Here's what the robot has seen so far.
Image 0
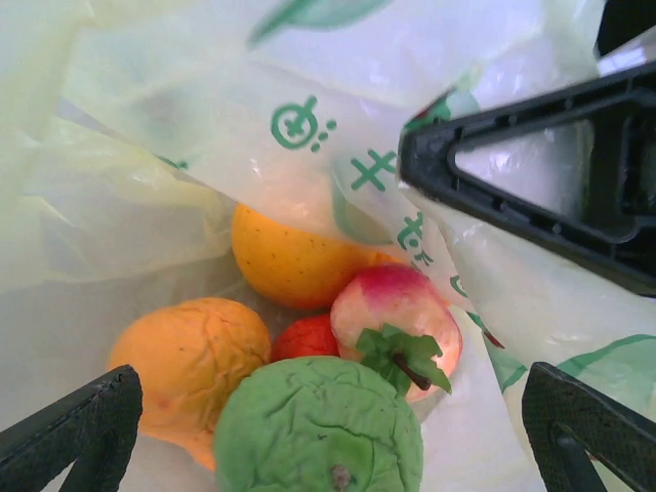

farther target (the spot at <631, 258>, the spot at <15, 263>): The spot at <15, 263>
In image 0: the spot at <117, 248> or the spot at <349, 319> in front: The spot at <349, 319>
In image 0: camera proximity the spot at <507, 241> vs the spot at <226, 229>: The spot at <507, 241>
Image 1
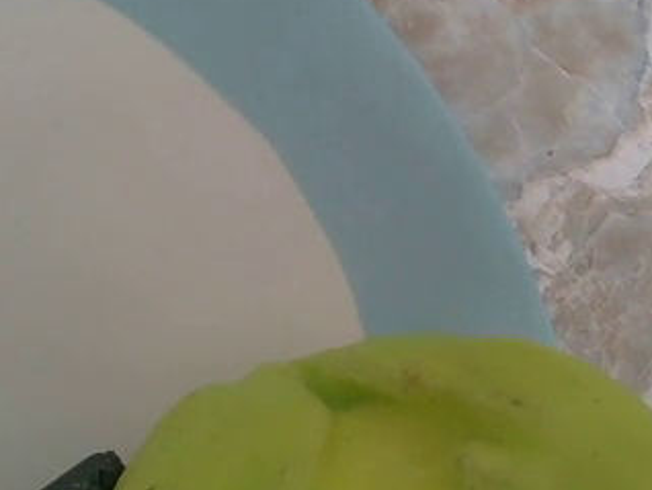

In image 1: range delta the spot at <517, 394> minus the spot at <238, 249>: -1.8in
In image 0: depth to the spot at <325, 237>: 7.0in
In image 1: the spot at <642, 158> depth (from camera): 5.8in
